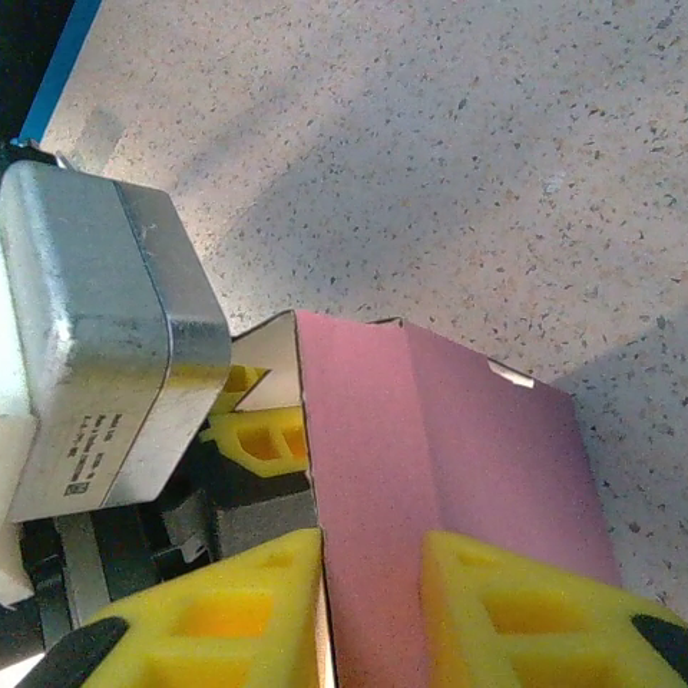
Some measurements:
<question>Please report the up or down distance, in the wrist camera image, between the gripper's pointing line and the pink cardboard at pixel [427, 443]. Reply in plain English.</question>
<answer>Looks like 1.0 centimeters up.</answer>
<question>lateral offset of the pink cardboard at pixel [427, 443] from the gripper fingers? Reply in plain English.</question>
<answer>My estimate is 1.0 centimeters right.</answer>
